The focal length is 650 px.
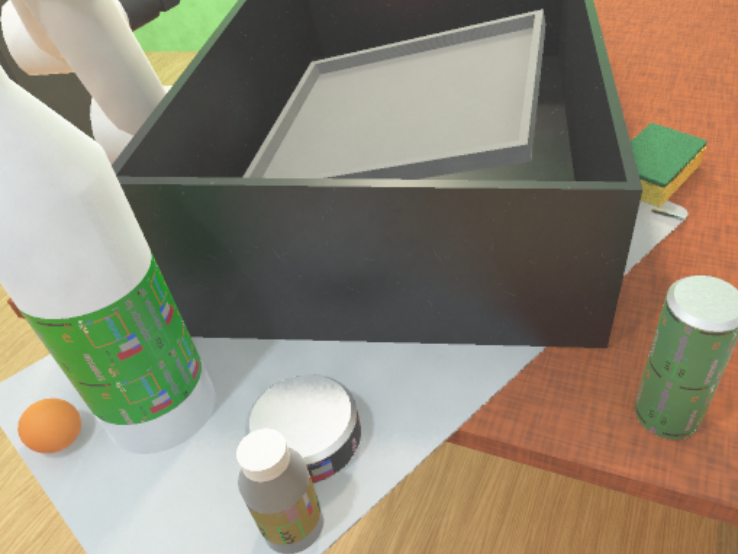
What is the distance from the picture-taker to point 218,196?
504 mm

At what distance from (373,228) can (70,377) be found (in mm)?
239

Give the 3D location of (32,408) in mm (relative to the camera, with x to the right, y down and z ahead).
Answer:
(-255, 101, 527)

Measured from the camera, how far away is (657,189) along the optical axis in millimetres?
677

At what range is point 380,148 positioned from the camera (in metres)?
0.629

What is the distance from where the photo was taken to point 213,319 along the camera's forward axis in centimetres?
60.2

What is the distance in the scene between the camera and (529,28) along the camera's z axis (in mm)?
704

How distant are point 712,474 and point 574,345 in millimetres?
155

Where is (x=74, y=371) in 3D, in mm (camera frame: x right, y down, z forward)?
(-200, 66, 469)

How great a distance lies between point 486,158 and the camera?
541 mm

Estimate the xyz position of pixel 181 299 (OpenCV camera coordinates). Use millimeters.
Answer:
(-161, 20, 590)

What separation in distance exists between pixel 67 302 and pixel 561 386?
1.222 ft

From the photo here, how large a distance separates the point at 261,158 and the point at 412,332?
0.797 ft

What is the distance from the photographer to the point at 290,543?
442 millimetres

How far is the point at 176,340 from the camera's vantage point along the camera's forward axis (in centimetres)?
49.4

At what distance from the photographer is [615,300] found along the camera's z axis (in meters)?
0.513

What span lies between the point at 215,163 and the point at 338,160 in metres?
0.138

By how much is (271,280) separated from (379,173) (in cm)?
13.3
